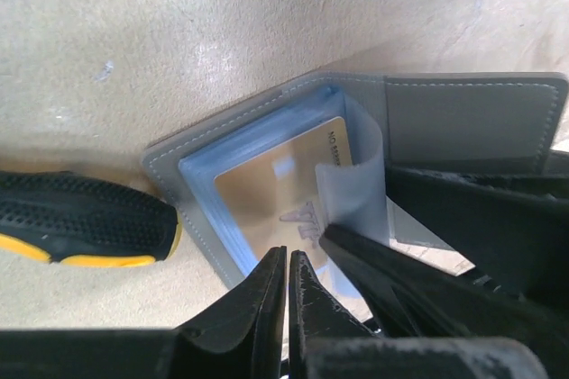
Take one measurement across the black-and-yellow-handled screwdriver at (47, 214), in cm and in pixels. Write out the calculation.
True span ≈ 2.7 cm
Edge pixels: (41, 259), (54, 173)
Span in pixels = sqrt((54 - 41)^2 + (259 - 173)^2) = 87 px
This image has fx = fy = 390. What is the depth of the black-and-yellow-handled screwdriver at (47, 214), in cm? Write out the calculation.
Depth = focal length * true span / span in pixels = 390 * 2.7 / 87 = 12.1 cm
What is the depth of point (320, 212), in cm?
17.1
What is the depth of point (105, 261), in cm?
12.6
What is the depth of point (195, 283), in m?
0.196
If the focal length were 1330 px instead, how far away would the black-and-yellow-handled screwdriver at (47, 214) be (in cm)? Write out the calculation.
Depth = focal length * true span / span in pixels = 1330 * 2.7 / 87 = 41.3 cm
